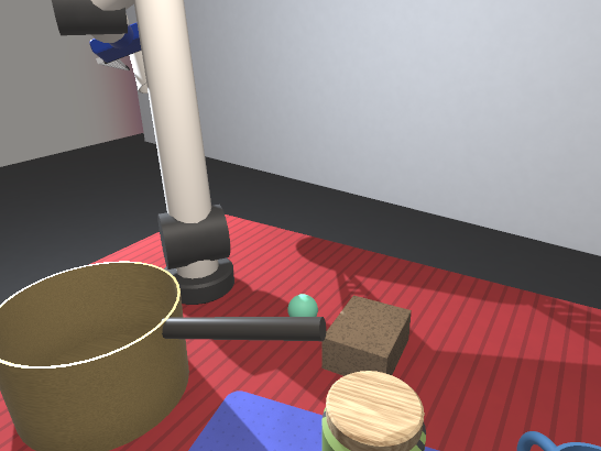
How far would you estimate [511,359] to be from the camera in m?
0.568

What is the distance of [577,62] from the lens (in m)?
2.143

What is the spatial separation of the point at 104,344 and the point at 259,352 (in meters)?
0.211

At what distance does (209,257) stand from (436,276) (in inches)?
14.80

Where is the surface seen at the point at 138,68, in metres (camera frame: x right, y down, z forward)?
(-0.336, -0.324, 0.902)

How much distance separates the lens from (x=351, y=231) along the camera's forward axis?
2680 millimetres

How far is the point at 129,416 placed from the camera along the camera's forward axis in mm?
447

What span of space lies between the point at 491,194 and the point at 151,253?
2271 mm

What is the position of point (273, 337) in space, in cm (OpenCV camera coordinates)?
(-2.5, 10.4, 41.5)

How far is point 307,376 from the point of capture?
21.34 inches

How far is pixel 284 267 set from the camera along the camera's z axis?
787 mm

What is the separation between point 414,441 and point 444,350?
308 millimetres

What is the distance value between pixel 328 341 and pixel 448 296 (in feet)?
0.846

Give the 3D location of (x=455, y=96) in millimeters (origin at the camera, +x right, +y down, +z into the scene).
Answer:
(890, -745, 2570)

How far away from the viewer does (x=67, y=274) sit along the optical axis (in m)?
0.555

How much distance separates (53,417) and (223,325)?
18.2 cm

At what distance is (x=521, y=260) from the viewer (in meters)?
2.327

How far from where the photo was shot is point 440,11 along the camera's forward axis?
2.469 m
